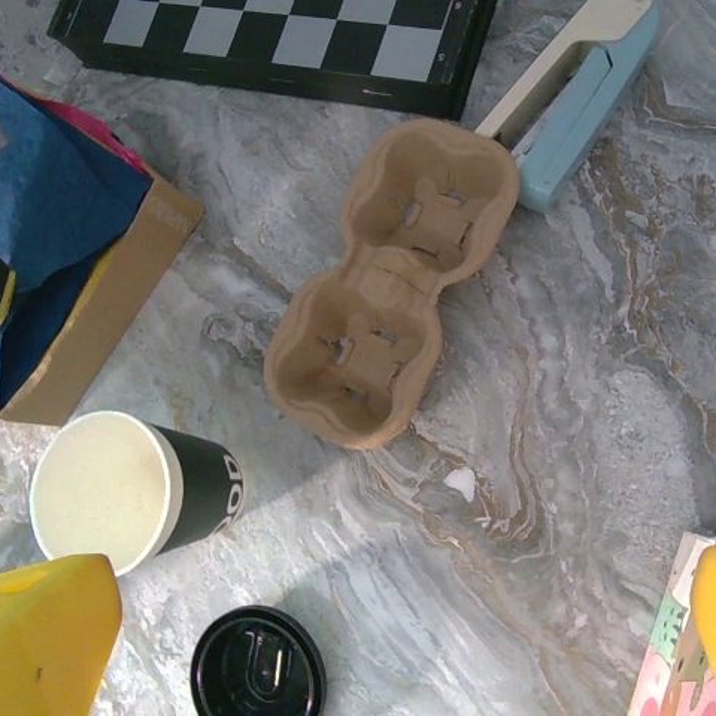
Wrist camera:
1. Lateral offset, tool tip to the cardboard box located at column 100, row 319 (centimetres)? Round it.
left: 22
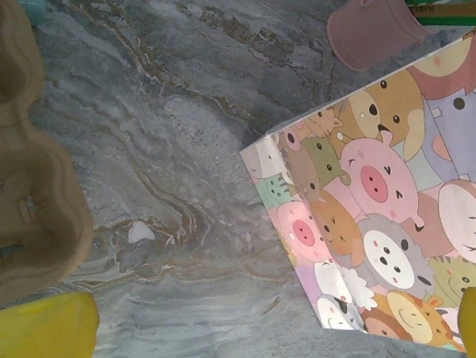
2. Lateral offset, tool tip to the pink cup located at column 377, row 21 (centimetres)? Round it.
right: 12
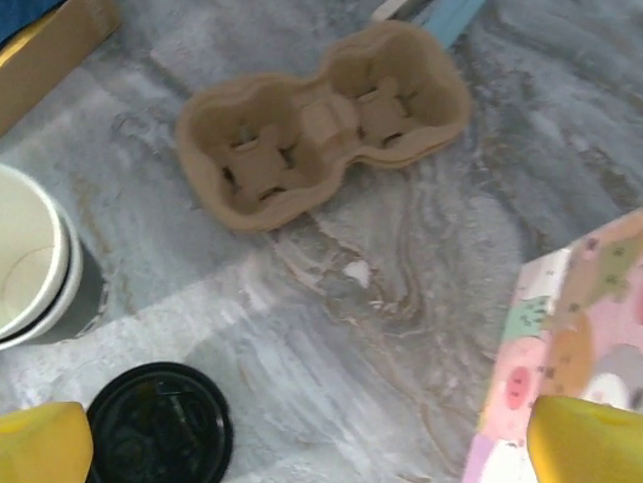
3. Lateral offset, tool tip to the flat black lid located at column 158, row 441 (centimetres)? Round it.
left: 9
